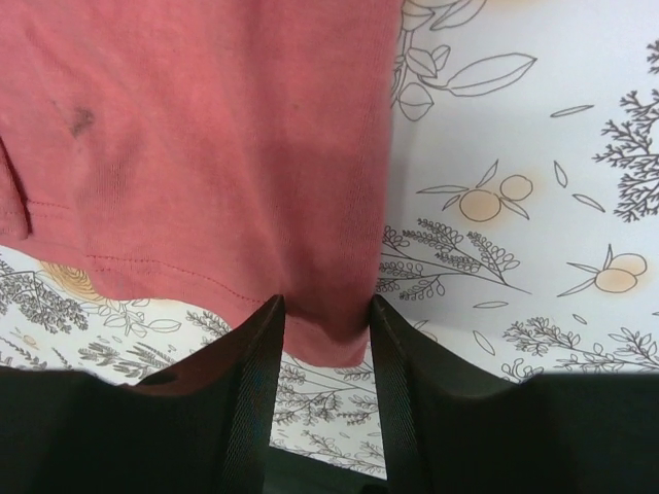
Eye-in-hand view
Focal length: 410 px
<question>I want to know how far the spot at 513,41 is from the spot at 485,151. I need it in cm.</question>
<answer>Roughly 2.7 cm.</answer>
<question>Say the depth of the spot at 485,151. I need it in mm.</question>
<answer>Roughly 110 mm.</answer>
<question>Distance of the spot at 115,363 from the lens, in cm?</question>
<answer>Roughly 22.8 cm.</answer>
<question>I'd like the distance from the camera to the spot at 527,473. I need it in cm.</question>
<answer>Roughly 3.7 cm.</answer>
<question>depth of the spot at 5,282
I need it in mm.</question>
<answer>Roughly 211 mm.</answer>
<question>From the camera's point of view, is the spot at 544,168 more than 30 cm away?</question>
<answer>No.</answer>
